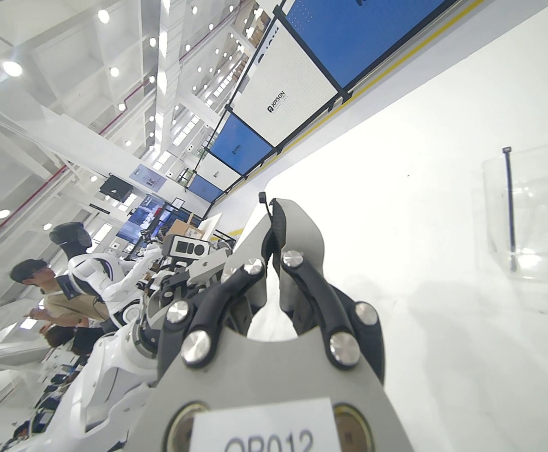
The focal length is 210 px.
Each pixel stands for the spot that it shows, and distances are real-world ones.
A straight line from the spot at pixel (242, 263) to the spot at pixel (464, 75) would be 0.4 metres long.
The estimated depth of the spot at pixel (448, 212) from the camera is 0.2 metres.
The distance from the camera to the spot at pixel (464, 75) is 0.3 metres.
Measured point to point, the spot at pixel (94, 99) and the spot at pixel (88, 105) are 0.2 metres apart.
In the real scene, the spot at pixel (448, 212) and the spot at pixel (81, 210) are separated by 7.4 metres, point to point.
